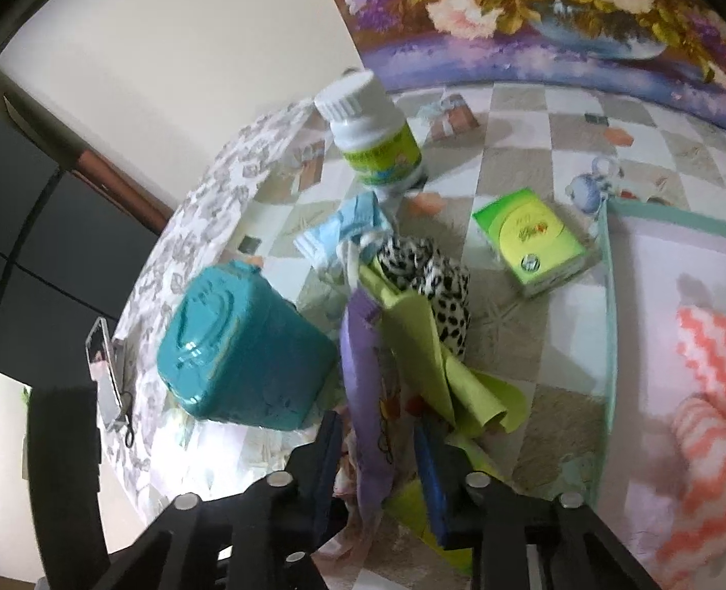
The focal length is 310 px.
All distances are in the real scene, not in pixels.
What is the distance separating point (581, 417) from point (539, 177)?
0.179 meters

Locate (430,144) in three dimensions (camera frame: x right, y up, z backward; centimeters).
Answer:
(6.5, 15.1, -28.1)

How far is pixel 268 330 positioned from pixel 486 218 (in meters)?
0.146

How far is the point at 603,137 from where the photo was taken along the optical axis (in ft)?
0.644

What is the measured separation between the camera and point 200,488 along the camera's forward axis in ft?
0.681

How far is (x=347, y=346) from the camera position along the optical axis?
0.385ft

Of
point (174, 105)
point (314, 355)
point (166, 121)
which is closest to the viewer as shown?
point (314, 355)

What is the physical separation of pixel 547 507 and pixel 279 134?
21.90 inches

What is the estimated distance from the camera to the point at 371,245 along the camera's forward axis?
0.183 metres

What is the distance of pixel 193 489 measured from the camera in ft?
0.689

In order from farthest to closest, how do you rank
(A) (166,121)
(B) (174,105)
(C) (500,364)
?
(A) (166,121), (B) (174,105), (C) (500,364)

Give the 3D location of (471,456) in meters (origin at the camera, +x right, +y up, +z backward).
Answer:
(0.044, -0.064, -0.108)

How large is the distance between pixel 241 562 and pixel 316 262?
0.662 ft

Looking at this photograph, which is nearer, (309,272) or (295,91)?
(309,272)

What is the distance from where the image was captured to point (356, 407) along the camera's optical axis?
11.2cm

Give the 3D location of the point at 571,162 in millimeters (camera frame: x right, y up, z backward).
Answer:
(168, 117, -201)

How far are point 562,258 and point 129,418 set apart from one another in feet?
1.605

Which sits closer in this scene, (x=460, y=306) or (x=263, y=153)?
(x=460, y=306)

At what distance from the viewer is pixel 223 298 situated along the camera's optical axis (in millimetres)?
152

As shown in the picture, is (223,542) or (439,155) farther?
(439,155)

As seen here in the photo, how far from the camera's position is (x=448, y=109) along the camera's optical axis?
30.2 cm

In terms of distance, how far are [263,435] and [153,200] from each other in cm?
143.8

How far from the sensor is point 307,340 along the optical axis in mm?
180
